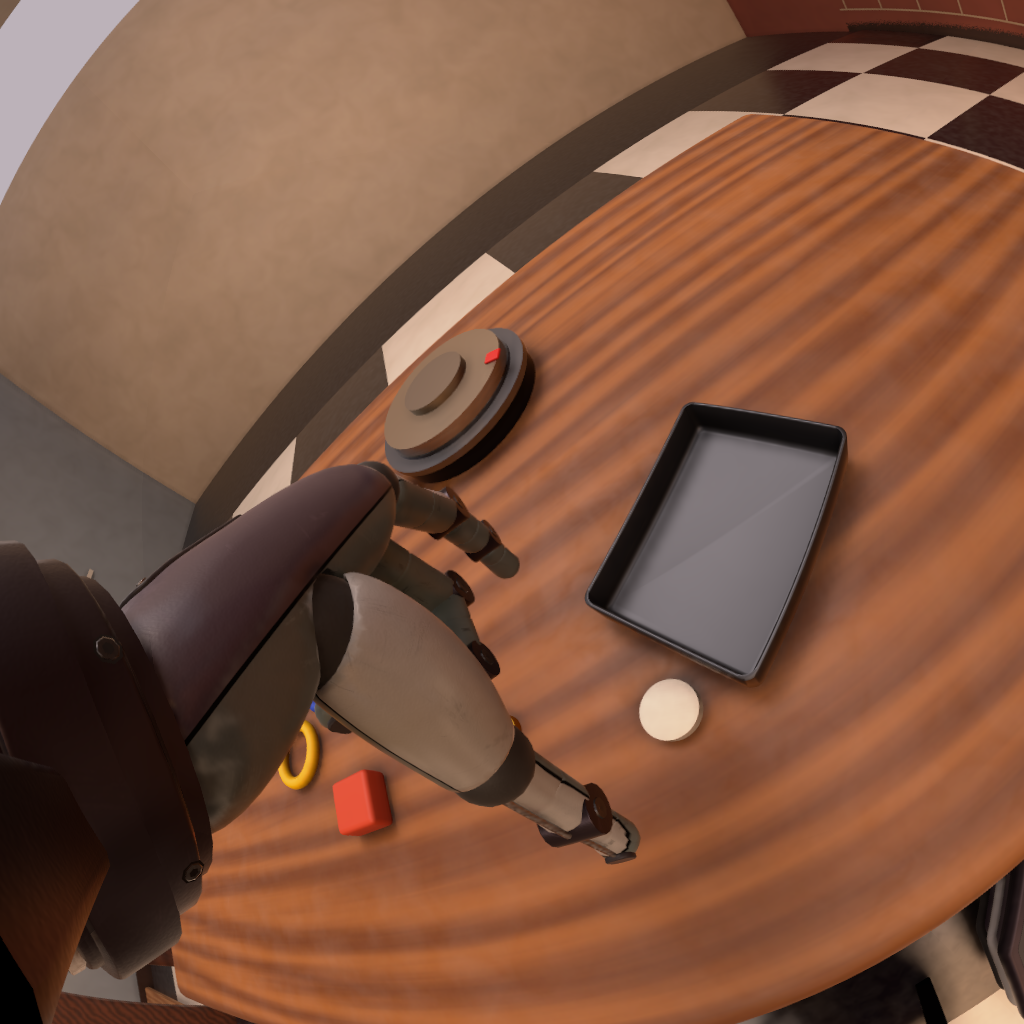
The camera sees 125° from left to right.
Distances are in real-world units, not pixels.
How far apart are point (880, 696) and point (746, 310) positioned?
325 millimetres

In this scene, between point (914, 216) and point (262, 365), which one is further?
point (262, 365)

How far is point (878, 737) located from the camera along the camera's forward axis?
0.168 m

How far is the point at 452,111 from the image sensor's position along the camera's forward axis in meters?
3.406

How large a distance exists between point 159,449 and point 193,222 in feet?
9.196

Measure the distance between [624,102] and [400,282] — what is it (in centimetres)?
312.1

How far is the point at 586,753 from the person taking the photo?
265mm

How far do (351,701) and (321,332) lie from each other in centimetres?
532.8

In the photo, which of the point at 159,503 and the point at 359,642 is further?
the point at 159,503

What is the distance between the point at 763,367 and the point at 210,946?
0.948 m

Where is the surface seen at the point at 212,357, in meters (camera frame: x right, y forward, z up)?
(-3.312, 4.288, 1.709)

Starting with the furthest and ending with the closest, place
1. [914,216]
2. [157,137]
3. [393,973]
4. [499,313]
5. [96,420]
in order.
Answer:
[96,420] → [157,137] → [499,313] → [914,216] → [393,973]

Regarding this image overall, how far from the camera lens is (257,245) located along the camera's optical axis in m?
3.720

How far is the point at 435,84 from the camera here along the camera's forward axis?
316.3 centimetres

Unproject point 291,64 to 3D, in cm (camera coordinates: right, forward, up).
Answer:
(-204.0, 259.2, 414.1)

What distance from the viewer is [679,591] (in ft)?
0.917

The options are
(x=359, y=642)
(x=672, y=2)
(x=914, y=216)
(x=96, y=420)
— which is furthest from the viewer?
(x=96, y=420)

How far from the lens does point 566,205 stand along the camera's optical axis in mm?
2598

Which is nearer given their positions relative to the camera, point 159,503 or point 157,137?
point 157,137

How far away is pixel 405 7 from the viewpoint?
2.490 metres

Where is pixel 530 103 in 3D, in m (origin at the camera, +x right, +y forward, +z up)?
(0.188, 3.511, 4.143)

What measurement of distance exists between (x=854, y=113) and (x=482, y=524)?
10.227 ft

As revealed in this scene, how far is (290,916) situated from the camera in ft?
1.047
